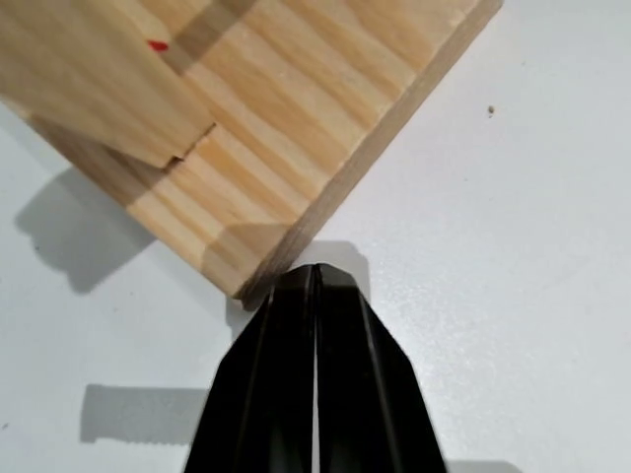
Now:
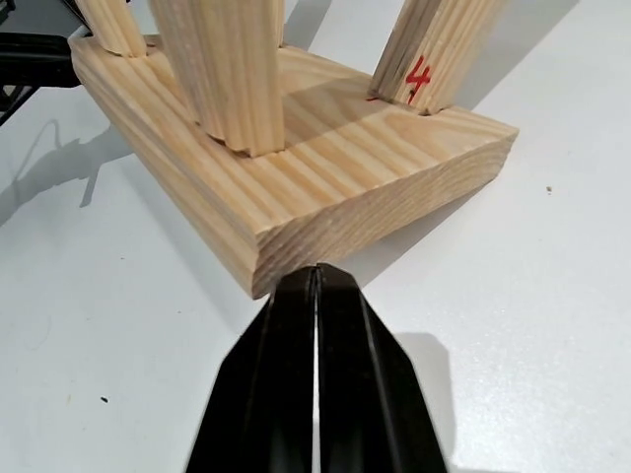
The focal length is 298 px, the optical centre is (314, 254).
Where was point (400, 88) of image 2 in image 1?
out of view
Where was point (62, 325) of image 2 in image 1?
out of view
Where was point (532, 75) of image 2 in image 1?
out of view
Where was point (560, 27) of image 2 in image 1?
out of view
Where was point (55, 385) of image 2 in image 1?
out of view
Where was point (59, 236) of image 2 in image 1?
out of view
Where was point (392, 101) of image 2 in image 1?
out of view
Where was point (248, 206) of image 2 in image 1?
moved
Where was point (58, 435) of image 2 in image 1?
out of view
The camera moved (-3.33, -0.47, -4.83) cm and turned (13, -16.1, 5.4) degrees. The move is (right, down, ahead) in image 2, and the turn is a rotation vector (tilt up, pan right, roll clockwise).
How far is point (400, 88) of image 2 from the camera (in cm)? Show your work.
In image 1: out of view, so can't triangulate
Depth by eye ≈ 13.8 cm
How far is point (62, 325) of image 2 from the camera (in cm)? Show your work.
In image 1: out of view, so can't triangulate
Depth by eye ≈ 22.6 cm
